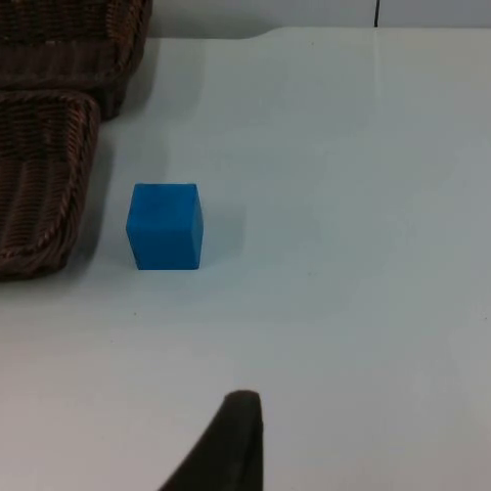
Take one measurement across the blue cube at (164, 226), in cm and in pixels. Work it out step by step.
Physical span ≈ 6.8 cm
Edges: (164, 183), (164, 269)
Span in the image = 269 - 183 = 86 px
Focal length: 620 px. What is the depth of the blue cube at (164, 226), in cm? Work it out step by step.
Depth = focal length · physical span / span in the image = 620 · 6.8 / 86 = 49.0 cm
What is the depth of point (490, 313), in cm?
47.2
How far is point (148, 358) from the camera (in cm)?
44.8
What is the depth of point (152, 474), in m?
0.394
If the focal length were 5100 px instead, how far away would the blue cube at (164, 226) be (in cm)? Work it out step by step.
Depth = focal length · physical span / span in the image = 5100 · 6.8 / 86 = 403.3 cm
